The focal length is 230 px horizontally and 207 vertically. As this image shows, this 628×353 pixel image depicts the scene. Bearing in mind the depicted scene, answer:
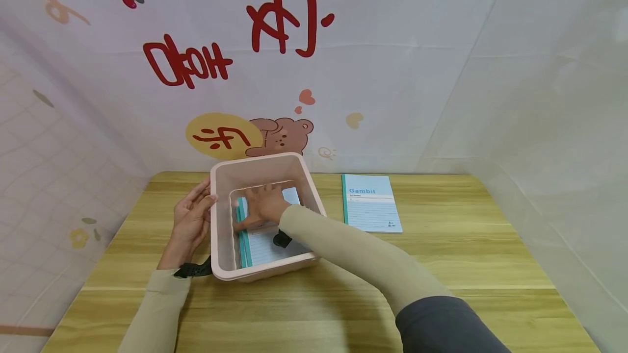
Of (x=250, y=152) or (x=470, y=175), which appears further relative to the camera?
(x=470, y=175)

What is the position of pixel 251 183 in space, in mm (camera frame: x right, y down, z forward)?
(-157, 23, 582)

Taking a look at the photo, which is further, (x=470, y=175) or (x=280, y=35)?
(x=470, y=175)

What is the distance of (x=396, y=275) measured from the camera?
0.943 feet

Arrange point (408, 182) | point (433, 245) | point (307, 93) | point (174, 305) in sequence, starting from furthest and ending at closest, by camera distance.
point (408, 182) → point (433, 245) → point (307, 93) → point (174, 305)

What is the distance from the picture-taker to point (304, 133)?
606mm

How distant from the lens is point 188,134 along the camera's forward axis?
21.67 inches

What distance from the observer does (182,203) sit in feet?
1.490

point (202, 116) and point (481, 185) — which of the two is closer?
point (202, 116)

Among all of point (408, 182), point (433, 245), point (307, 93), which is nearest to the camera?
point (307, 93)

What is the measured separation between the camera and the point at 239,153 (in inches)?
24.72

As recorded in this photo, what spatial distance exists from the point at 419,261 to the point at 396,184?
0.248 meters

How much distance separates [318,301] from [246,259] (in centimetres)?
18.0

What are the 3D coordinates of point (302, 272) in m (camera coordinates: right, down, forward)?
(-0.023, 0.236, 0.505)

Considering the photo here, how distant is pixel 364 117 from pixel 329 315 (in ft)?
1.583

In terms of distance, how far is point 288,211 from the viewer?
0.406 m

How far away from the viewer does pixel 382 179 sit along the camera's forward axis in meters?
0.705

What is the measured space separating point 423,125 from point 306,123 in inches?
11.94

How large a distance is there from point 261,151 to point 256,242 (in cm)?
27.1

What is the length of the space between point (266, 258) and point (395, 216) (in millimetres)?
352

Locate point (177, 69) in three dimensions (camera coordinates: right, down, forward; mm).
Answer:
(-244, -212, 413)

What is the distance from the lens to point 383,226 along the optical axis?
23.01 inches

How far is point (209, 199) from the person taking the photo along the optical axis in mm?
443
